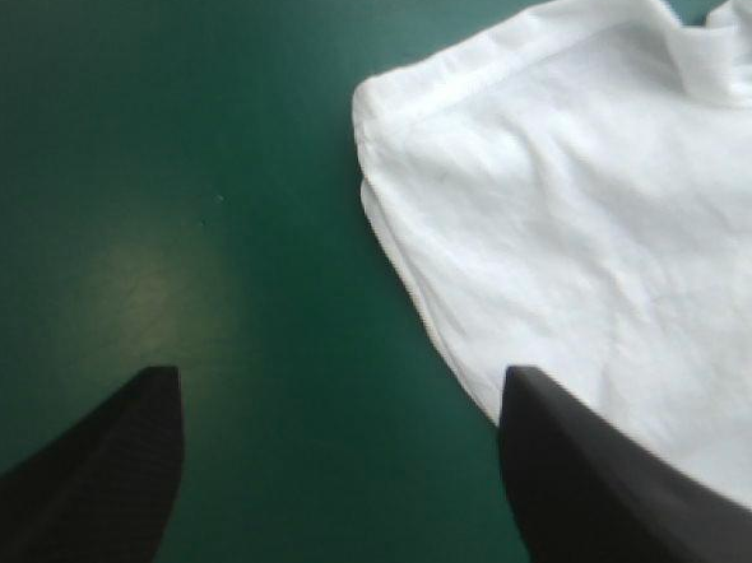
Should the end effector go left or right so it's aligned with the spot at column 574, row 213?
Easy: right.

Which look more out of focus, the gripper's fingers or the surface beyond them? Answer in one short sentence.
The gripper's fingers look more out of focus.

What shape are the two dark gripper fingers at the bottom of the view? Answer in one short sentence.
They are wedge-like, each narrowing towards a blunt tip.

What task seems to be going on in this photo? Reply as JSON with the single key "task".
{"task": "handling or folding a piece of fabric"}

